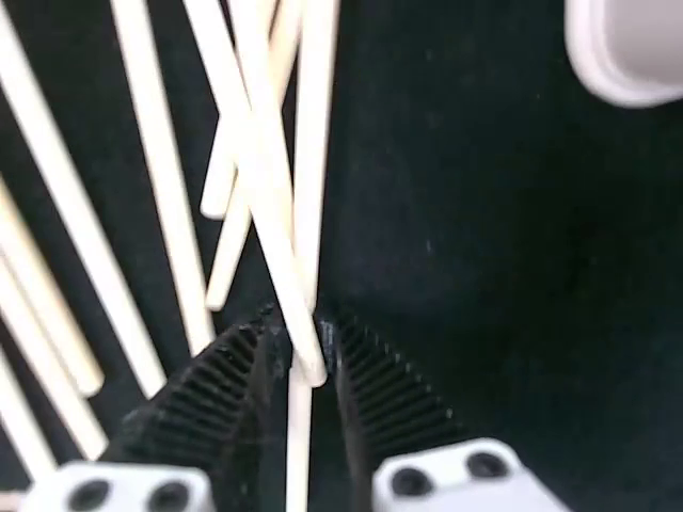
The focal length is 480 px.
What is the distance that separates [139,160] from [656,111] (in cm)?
11.7

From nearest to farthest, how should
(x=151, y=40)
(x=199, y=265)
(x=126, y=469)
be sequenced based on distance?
(x=126, y=469) < (x=151, y=40) < (x=199, y=265)

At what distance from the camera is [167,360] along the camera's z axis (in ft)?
0.413

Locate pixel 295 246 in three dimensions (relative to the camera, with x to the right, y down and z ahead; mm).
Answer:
(-10, 0, 117)

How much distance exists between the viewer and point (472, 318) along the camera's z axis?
0.128m

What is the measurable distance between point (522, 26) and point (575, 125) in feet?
0.085

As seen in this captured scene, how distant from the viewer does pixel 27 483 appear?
135 mm

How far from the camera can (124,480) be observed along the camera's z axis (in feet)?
0.238

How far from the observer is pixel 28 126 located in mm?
100

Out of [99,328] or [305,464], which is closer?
[99,328]

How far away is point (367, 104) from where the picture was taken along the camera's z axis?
0.345ft

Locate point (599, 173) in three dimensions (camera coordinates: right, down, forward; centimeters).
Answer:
(6.2, -1.8, 11.5)

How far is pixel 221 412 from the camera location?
91mm

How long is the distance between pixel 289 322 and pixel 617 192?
8.5 cm

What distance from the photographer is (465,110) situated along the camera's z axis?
108 mm

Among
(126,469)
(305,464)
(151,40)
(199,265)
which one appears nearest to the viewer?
(126,469)

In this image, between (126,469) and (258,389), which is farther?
(258,389)

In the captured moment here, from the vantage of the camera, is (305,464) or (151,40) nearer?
(151,40)

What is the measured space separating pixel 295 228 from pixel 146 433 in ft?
0.173

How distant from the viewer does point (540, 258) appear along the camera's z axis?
0.123m

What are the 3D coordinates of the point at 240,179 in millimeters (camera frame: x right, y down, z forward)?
(-21, -15, 109)

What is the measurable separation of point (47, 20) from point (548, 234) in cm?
11.9

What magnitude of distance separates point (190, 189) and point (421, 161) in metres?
0.053
